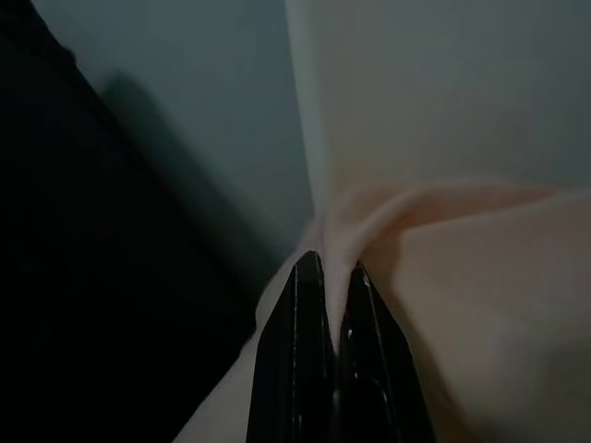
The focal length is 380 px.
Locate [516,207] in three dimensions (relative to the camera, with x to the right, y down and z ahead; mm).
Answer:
(60, -4, 103)

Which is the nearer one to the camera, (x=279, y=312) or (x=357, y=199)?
(x=279, y=312)

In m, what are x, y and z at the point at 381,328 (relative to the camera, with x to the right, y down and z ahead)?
(0.016, 0.021, 0.073)

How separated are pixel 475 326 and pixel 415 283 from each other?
1.6cm

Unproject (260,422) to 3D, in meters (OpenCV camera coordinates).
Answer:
(-0.006, 0.033, 0.061)

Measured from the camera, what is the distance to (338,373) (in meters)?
0.067

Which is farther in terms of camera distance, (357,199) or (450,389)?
(357,199)

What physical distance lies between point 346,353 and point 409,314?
0.078 feet

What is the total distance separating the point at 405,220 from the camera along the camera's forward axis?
0.102m

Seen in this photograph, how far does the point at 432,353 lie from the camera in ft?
0.264

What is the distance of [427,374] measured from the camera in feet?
0.258

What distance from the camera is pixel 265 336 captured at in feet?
0.250

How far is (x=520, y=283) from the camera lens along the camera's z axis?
0.286 feet

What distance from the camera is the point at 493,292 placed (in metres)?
0.087

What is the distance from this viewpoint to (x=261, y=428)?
6.0cm

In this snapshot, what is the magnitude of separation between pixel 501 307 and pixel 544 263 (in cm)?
1.6

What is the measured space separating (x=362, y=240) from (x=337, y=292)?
1.7 centimetres

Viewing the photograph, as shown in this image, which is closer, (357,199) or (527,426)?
(527,426)

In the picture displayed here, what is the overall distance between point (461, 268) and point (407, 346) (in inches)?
1.22

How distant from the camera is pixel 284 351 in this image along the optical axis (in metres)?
0.069
